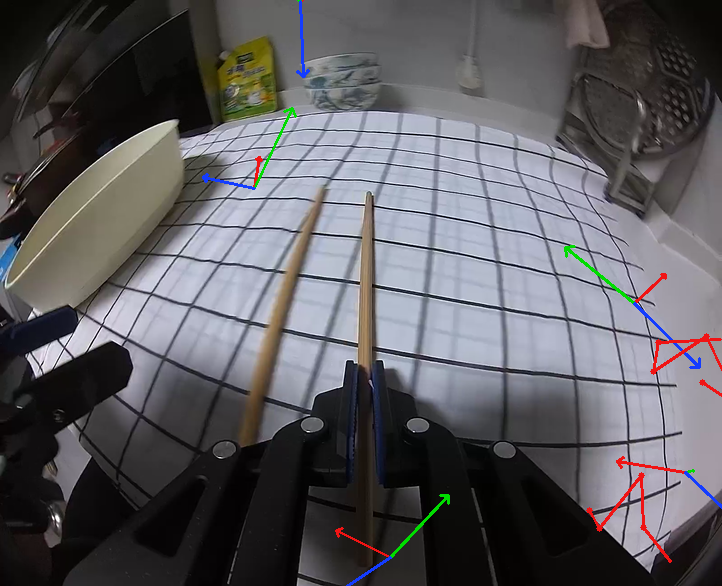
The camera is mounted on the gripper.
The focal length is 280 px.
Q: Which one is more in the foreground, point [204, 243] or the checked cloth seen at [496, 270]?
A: the checked cloth seen at [496, 270]
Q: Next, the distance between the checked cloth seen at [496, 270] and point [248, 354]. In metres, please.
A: about 0.159 m
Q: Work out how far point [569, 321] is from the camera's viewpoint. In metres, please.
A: about 0.140 m
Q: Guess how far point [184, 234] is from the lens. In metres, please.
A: about 0.203 m
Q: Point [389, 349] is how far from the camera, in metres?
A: about 0.138 m
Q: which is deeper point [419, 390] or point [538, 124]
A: point [538, 124]
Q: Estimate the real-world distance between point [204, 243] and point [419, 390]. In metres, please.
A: about 0.190 m
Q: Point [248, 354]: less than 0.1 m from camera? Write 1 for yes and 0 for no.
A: 0
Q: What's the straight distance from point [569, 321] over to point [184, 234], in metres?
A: about 0.304 m
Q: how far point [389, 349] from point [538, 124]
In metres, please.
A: about 0.518 m
